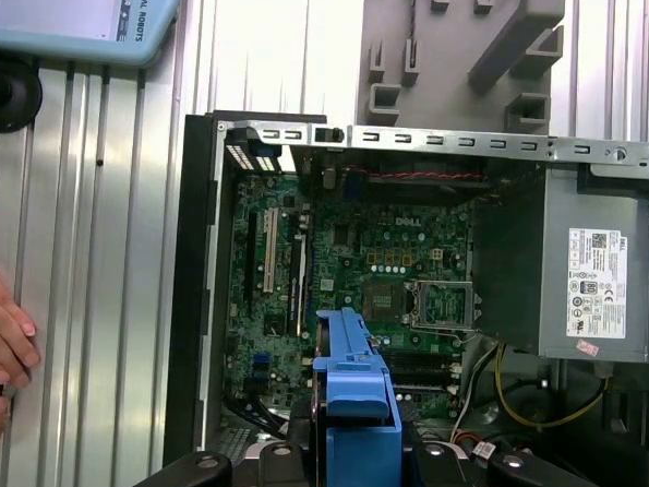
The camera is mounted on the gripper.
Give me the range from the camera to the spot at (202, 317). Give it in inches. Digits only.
11.7
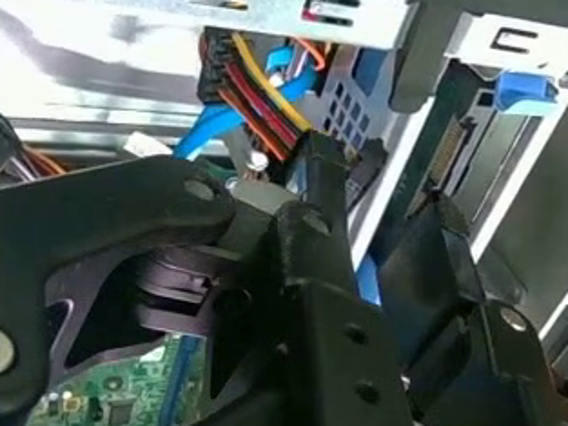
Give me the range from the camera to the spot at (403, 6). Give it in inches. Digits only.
5.7
